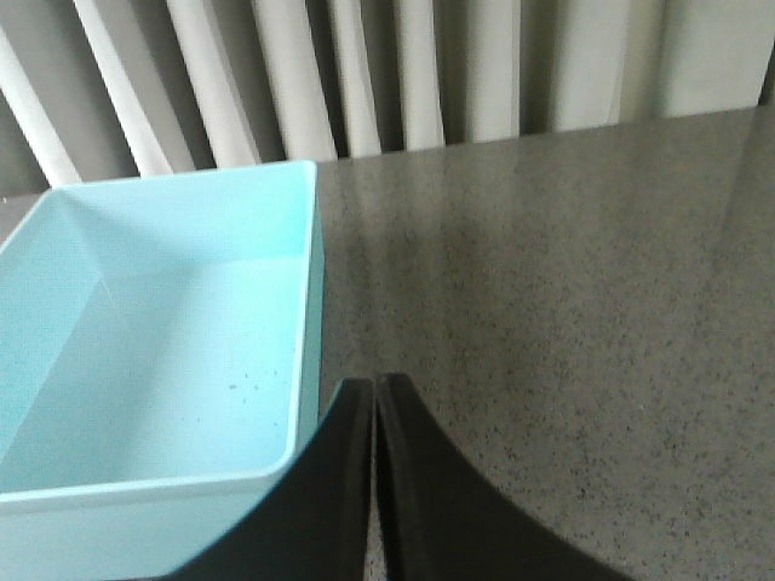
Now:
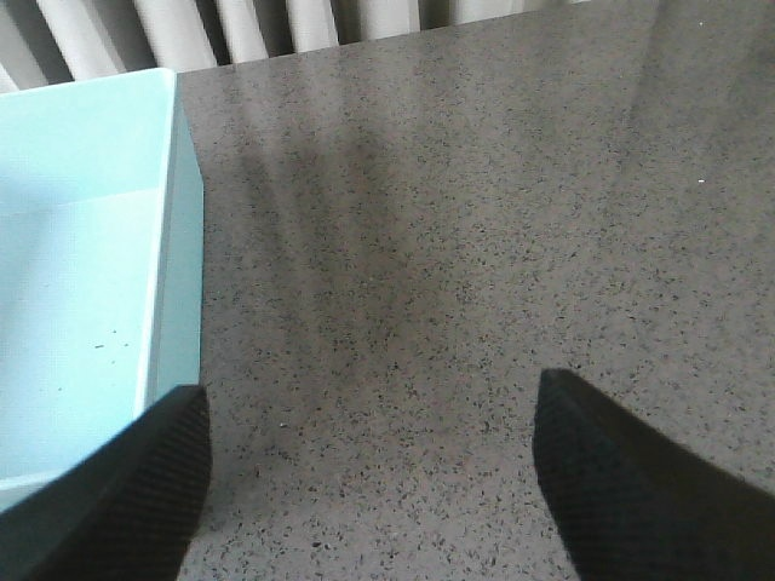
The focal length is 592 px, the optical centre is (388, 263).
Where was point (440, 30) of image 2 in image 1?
[538, 136]
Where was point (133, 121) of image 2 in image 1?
[276, 200]
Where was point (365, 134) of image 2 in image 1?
[468, 222]
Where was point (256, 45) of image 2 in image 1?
[372, 143]
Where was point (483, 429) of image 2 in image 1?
[579, 495]
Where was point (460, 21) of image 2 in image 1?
[558, 129]
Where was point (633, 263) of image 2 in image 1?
[729, 355]
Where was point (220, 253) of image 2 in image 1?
[337, 316]
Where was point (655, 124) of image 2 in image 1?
[750, 229]
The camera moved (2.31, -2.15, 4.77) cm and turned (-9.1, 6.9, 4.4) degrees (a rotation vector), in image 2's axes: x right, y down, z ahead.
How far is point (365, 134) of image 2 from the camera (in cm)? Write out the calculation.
Match in image 1: (468, 222)
Lens distortion: small
Corrected for the turn = (468, 222) rotated by (9.1, -6.9, -4.4) degrees = (390, 123)
Parallax in x = 390 - 365 = 25 px
Pixels from centre = 390 - 388 = 2 px
Depth = (focal length * move right - pixels from centre * move ahead) / parallax = (592 * 2.31 - 2 * 4.77) / 25 = (1367.52 - 9.54) / 25 = 1357.98 / 25 = 54.3 cm
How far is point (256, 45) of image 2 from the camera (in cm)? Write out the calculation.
Match in image 1: (372, 143)
Lens distortion: small
Corrected for the turn = (372, 143) rotated by (9.1, -6.9, -4.4) degrees = (284, 43)
Parallax in x = 284 - 256 = 28 px
Pixels from centre = 284 - 388 = -104 px
Depth = (focal length * move right - pixels from centre * move ahead) / parallax = (592 * 2.31 - (-104) * 4.77) / 28 = (1367.52 - (-496.08)) / 28 = 1863.6 / 28 = 66.6 cm
